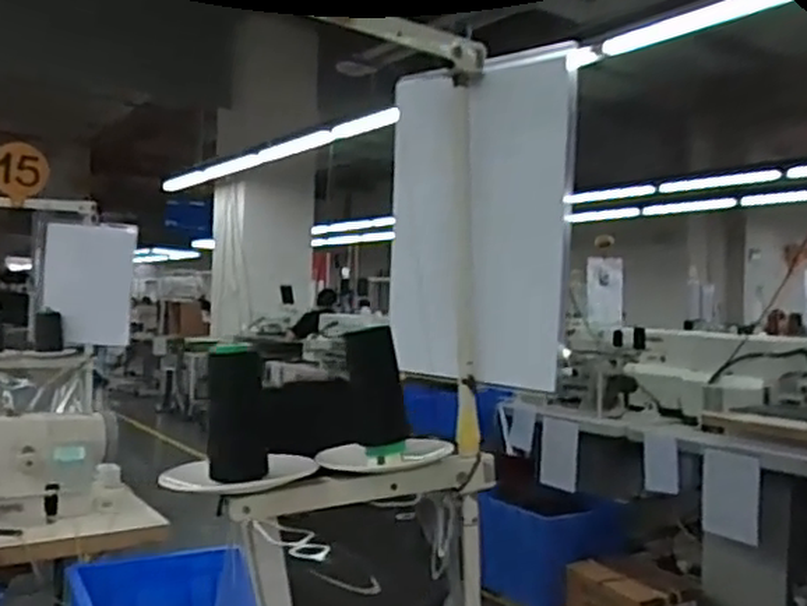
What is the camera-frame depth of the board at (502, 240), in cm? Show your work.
Opposite edges: (499, 57), (484, 383)
Real span across the view ≈ 32.6 cm
Span in pixels = √((499 − 484)² + (383 − 57)²) = 326 px
Focal length ≈ 780 px
Distance = focal length × real span / span in pixels = 780 × 32.6 / 326 = 78.0 cm
